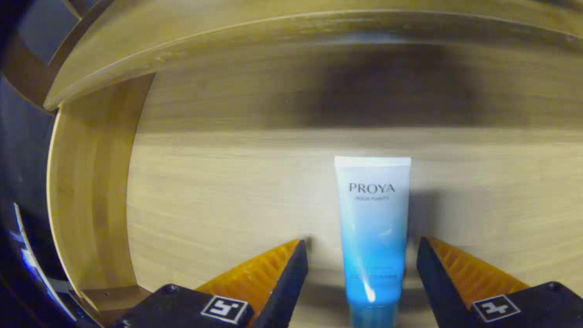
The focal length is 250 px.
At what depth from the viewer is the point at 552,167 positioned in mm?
104

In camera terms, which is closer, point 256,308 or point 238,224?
point 256,308

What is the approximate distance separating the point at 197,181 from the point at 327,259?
0.119m

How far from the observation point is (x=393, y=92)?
6.18 inches

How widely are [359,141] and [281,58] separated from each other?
0.106 metres

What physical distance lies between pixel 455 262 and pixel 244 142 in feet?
0.534

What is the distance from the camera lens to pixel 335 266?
150mm

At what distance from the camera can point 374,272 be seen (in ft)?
0.344

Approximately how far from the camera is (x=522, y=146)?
11.7 cm

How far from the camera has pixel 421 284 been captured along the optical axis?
0.432ft

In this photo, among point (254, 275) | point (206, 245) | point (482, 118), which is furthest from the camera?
point (206, 245)

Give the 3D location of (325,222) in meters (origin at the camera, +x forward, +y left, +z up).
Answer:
(0.157, -0.020, -0.043)

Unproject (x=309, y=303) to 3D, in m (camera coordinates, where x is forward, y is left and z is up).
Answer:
(0.151, -0.004, -0.112)

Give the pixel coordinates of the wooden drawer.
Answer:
(94, 188)

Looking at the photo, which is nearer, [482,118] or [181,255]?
[482,118]

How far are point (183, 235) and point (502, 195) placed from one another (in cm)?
24.3

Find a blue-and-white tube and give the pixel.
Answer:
[372, 235]

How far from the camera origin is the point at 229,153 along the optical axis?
18.8 centimetres

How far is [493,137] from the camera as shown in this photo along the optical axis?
0.416 ft
